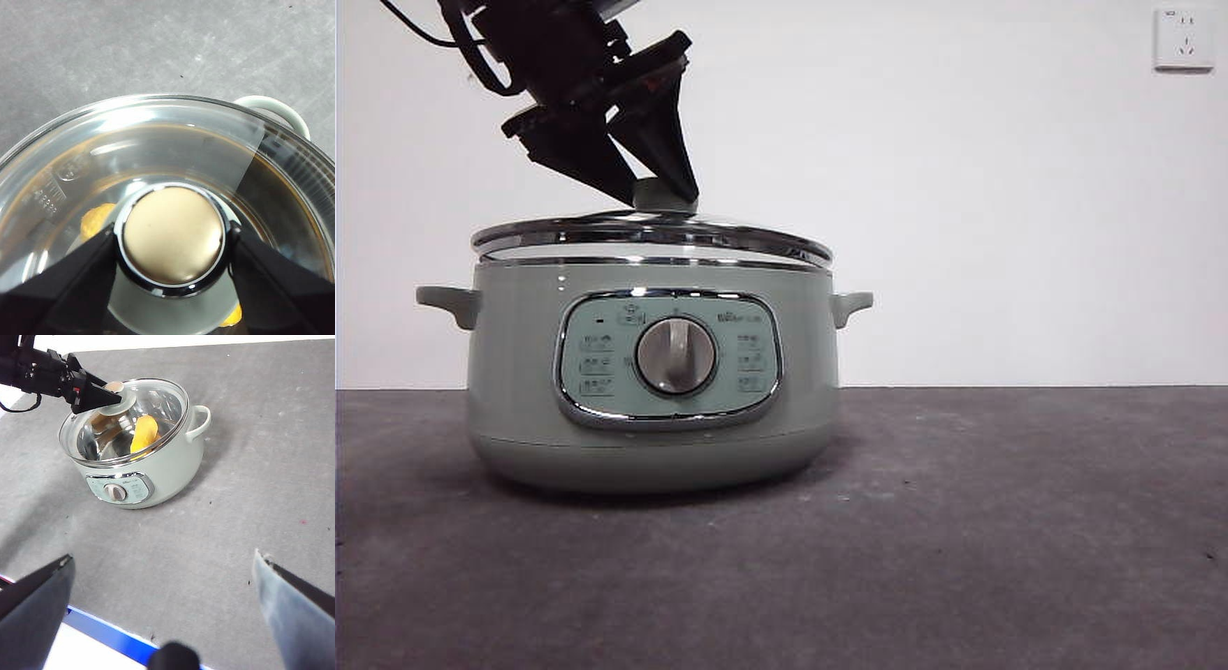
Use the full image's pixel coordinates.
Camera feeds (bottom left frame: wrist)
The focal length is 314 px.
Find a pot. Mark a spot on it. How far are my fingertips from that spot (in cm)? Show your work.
Where the fingertips would meet: pixel (172, 576), depth: about 12.3 cm
Pot: pixel (144, 453), depth: about 48.6 cm
Ahead = object depth - fingertip depth = 48.6 - 12.3 = 36.3 cm
Right of the fingertips: about -4.1 cm
Down from the fingertips: about -10.3 cm
Total distance = sqrt(ahead^2 + right^2 + down^2) = sqrt(36.3^2 + (-4.1)^2 + (-10.3)^2) = 38.0 cm
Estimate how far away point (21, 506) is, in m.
0.701
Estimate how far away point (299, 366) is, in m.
0.719
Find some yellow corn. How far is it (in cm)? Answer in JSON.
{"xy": [144, 432], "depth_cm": 60.4}
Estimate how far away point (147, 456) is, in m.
0.487
